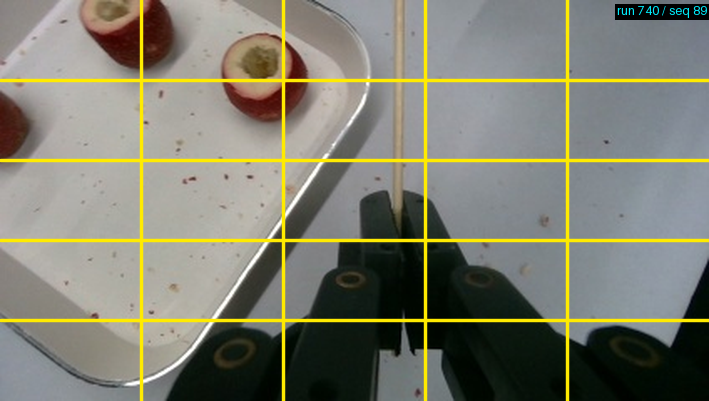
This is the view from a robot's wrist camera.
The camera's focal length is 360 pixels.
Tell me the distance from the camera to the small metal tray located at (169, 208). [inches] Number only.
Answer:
5.4
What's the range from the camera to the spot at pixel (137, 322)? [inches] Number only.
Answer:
5.2
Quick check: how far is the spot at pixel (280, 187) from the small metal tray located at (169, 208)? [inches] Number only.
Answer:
1.7
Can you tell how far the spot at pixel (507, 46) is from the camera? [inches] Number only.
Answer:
6.0
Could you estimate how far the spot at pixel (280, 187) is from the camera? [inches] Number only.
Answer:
5.5
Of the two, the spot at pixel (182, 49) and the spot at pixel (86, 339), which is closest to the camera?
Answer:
spot at pixel (86, 339)
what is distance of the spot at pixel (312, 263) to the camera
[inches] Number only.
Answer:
5.4
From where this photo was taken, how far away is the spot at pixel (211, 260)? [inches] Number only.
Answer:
5.3
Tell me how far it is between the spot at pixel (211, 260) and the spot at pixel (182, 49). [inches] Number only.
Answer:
3.5
